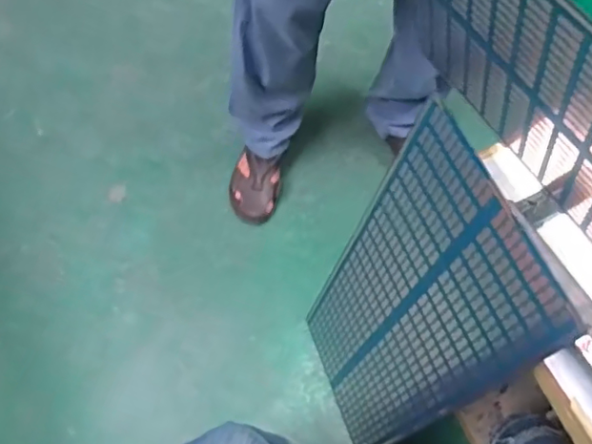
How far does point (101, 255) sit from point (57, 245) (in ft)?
0.286

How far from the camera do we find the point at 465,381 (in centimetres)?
63.6

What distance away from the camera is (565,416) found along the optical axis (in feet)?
1.780

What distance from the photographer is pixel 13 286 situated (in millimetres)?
1084

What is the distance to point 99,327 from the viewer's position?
3.527 ft

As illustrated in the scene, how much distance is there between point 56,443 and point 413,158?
0.786m

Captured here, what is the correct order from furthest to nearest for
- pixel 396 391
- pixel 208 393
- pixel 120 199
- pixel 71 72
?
1. pixel 71 72
2. pixel 120 199
3. pixel 208 393
4. pixel 396 391

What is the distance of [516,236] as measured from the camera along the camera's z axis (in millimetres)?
504

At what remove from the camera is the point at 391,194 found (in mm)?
682

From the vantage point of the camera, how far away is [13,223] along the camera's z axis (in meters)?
1.125

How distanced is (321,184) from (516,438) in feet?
1.997

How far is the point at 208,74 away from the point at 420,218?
81.6 cm

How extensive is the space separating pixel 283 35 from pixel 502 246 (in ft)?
1.420

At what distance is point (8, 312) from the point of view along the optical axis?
3.498 ft

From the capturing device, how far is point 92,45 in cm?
133.8

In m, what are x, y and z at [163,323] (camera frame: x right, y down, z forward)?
(-0.238, 0.181, 1.059)

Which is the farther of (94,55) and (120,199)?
(94,55)

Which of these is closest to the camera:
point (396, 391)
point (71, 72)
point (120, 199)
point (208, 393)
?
point (396, 391)

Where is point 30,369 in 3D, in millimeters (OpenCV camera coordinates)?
(-470, 259, 1044)

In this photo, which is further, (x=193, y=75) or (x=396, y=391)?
(x=193, y=75)

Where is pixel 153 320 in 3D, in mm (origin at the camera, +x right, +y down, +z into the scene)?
(-258, 176, 1064)

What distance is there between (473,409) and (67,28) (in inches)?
46.05

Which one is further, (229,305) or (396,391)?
(229,305)
